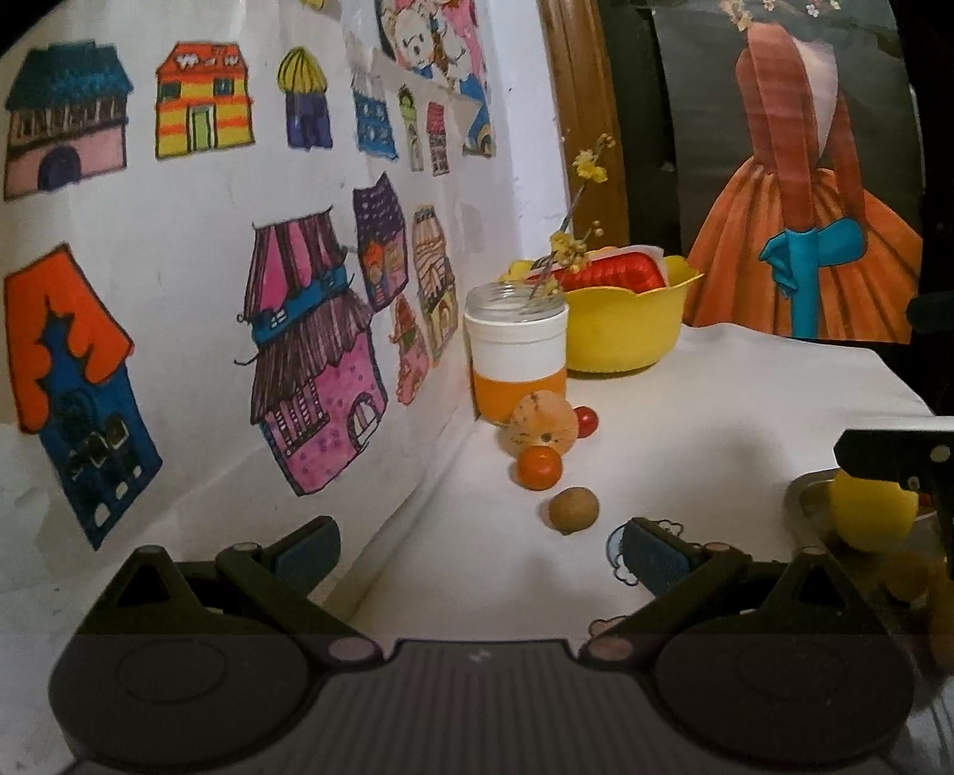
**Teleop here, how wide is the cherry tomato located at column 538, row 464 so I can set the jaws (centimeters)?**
3.0 centimetres.

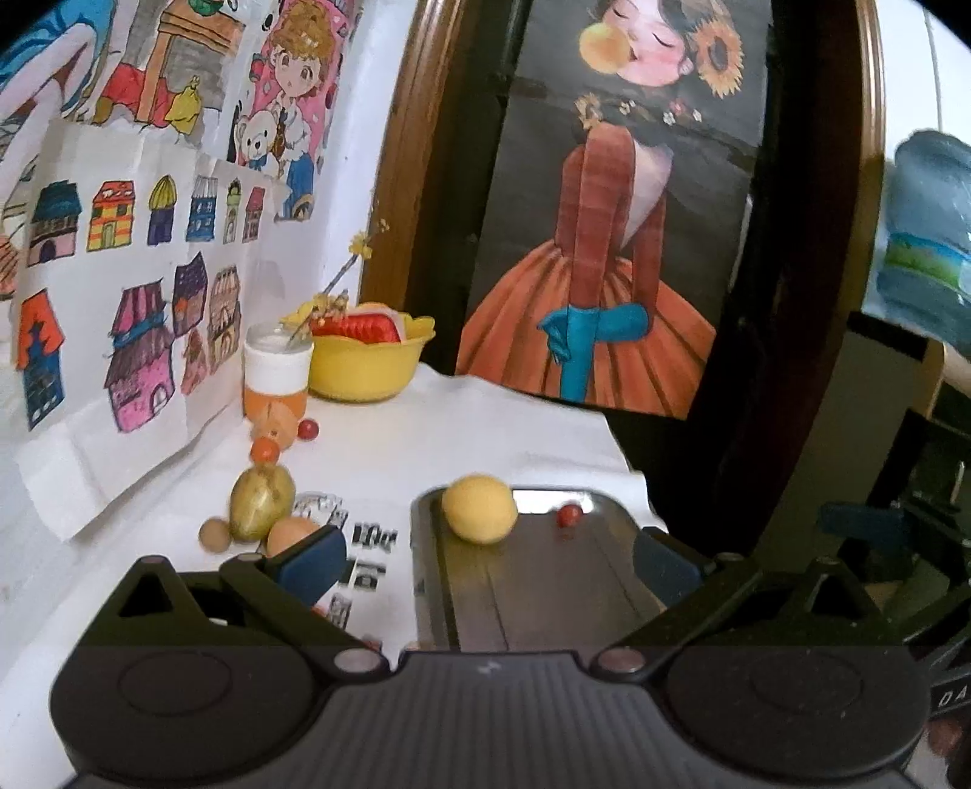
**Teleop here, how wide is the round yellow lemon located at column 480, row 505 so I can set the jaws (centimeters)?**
5.8 centimetres.

